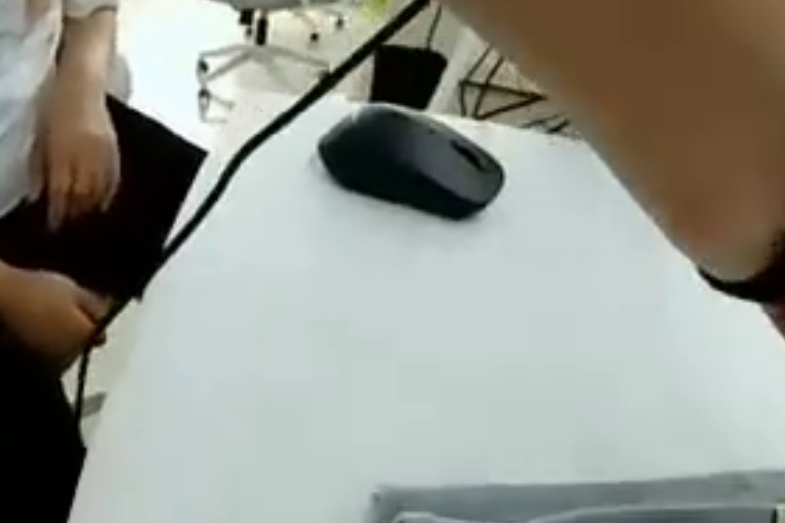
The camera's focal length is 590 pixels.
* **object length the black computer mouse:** 9.8 cm
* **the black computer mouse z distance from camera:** 28.8 cm
